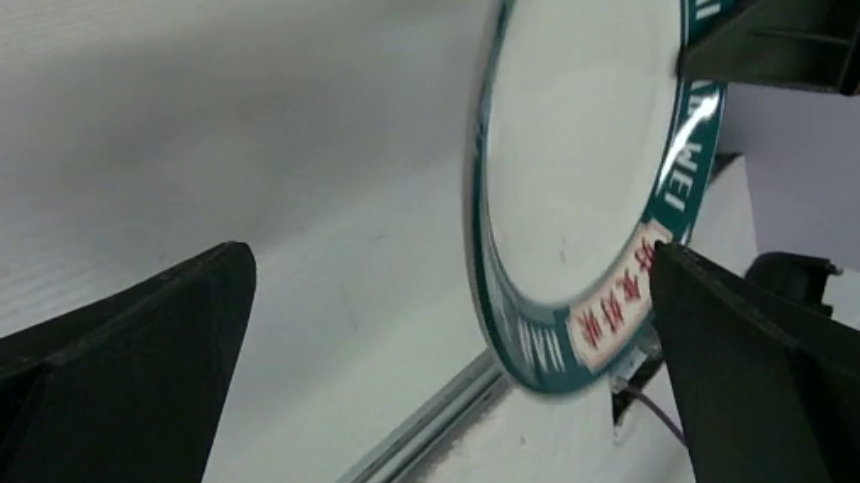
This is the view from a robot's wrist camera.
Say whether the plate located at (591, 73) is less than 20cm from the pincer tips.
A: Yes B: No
A
